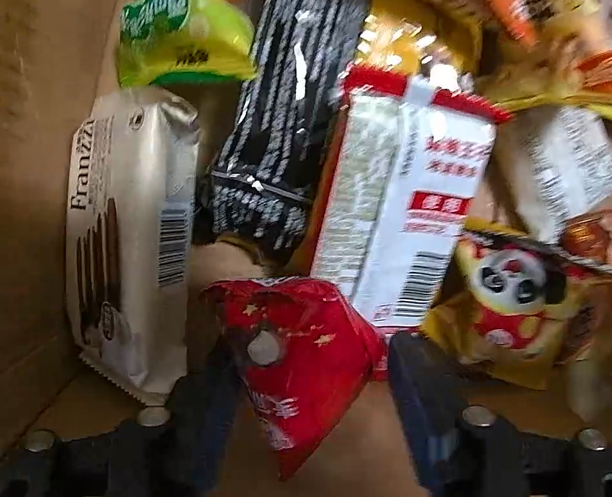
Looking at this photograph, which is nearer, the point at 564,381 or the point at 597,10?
the point at 597,10

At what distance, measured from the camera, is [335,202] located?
128 mm

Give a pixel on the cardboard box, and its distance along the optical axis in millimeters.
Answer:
[5, 120], 96 millimeters

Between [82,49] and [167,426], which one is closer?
[167,426]

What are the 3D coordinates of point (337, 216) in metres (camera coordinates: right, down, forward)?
(0.010, -0.011, 0.131)

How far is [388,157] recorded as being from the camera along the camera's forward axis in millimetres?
122

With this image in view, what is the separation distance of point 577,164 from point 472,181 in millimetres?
85

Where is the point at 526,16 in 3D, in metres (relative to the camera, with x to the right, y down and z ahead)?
(0.087, -0.091, 0.120)

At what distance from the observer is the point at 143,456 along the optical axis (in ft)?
0.207

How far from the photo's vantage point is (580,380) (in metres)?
0.174

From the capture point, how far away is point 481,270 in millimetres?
151

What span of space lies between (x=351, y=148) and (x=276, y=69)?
4.0cm

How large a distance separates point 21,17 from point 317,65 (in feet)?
0.348

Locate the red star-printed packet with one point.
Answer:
(304, 379)

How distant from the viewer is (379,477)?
11.4cm

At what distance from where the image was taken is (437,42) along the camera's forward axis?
0.138m

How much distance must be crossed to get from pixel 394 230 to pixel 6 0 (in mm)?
153

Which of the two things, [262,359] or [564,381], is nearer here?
[262,359]

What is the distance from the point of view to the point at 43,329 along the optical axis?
0.418ft
